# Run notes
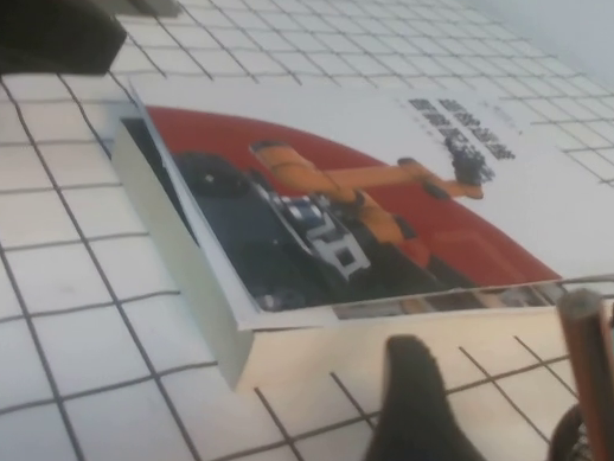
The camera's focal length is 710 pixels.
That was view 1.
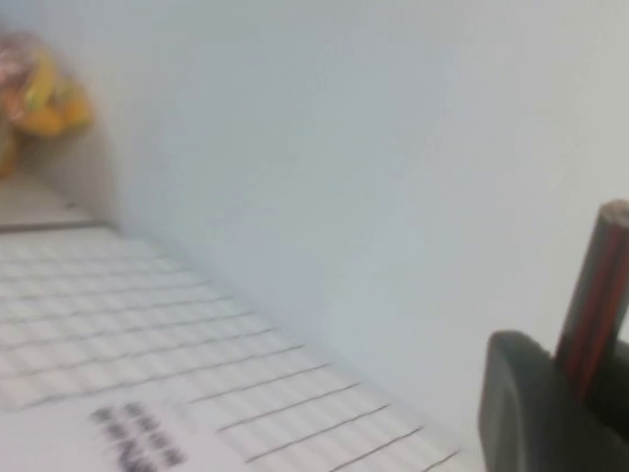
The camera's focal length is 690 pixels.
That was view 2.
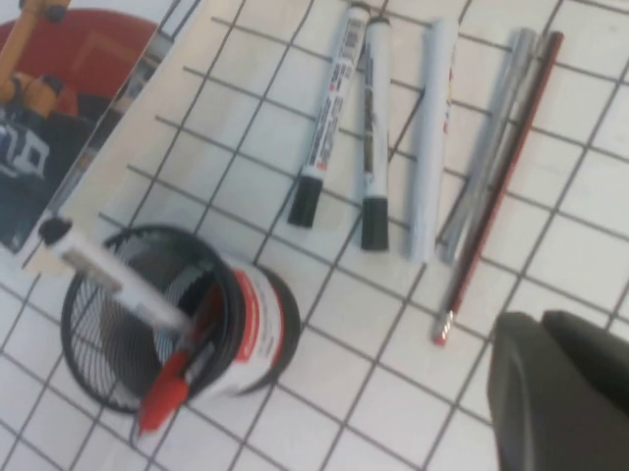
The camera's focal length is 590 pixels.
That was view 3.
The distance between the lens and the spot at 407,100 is 36cm.
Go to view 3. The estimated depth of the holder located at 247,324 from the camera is 29cm.
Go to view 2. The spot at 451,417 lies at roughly 80cm from the camera.
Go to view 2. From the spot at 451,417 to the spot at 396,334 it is 11cm.
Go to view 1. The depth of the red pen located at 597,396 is 13cm.
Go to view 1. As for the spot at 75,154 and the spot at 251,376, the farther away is the spot at 75,154.
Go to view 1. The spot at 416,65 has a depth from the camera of 73cm.
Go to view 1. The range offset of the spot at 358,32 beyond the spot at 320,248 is 42cm.
